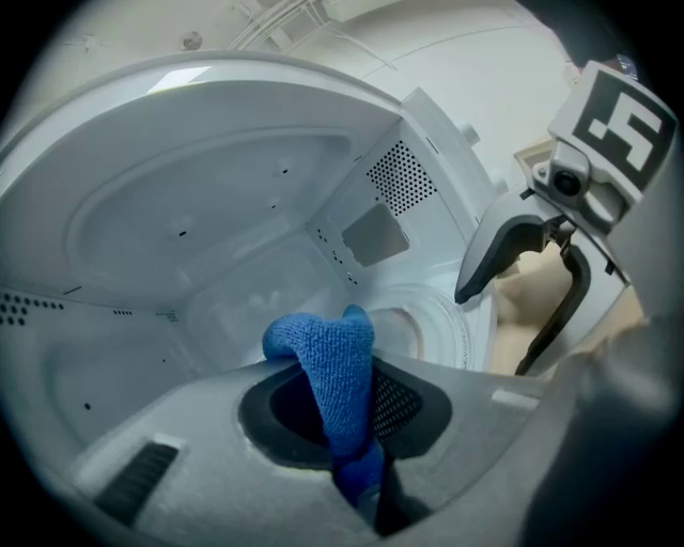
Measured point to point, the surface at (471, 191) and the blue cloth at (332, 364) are 0.209 m apart.
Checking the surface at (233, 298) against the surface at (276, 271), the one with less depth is the surface at (233, 298).
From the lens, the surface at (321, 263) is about 0.331 m away.
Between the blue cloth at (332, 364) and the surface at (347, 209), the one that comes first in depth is the blue cloth at (332, 364).
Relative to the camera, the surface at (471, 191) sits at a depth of 0.138 m.
